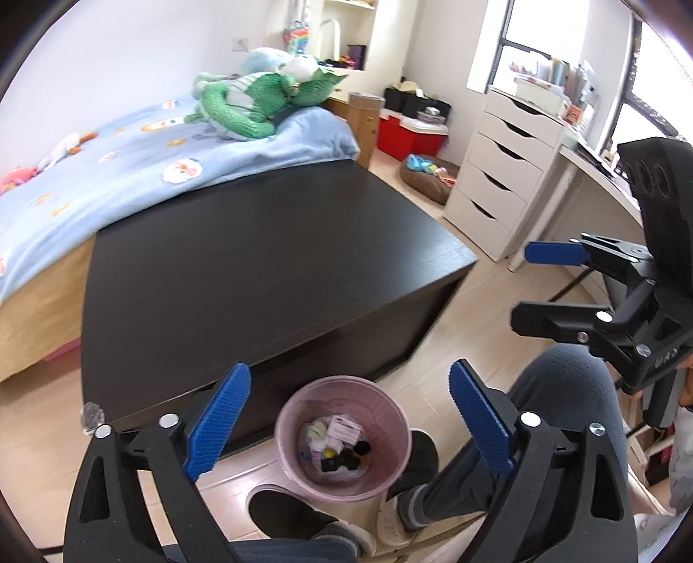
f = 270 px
camera to point [274, 451] distance pls
Report lengths in centimetres. Tell me briefly.
50.2 centimeters.
camera to point [271, 495] distance pls
Report lengths in centimetres. Tell me briefly.
39.4 centimeters.
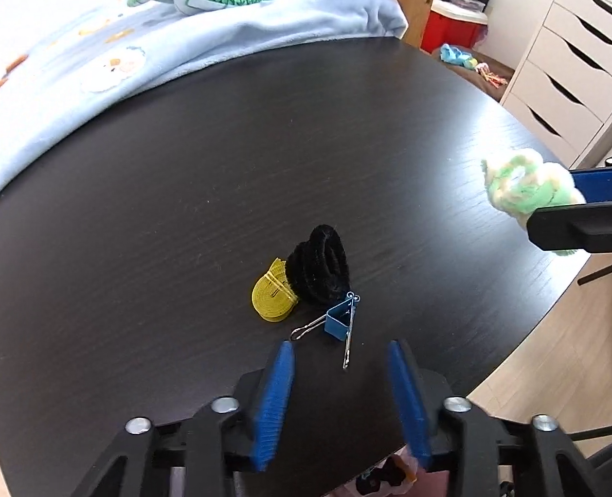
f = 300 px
camera to point [301, 160] distance pls
Report lengths in centimetres. Tell me briefly.
20.1 centimeters.
camera to point [109, 427] distance pls
Report lengths in centimetres. Tell me briefly.
11.2 centimeters.
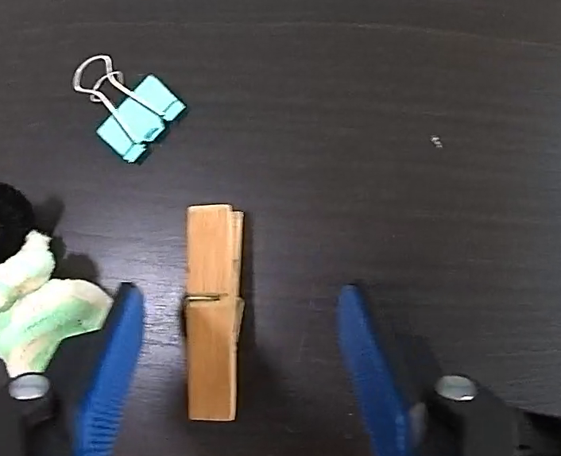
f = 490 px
camera to point [357, 304] distance pls
Report lengths in centimetres. Tell me briefly.
11.1 centimeters.
camera to point [408, 137] distance pls
Report lengths in centimetres. Tell me briefly.
14.3 centimeters.
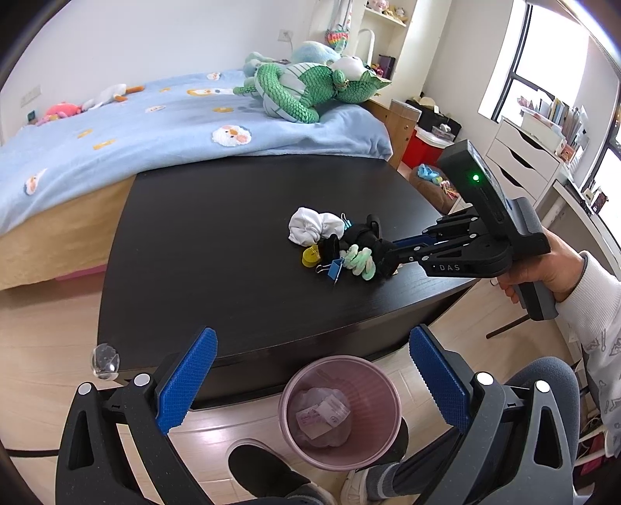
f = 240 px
camera to point [191, 82] distance pls
Report lengths in centimetres. Tell me briefly.
89.0 centimeters.
camera to point [391, 198] distance pls
Report lengths in centimetres. Tell me briefly.
43.7 centimeters.
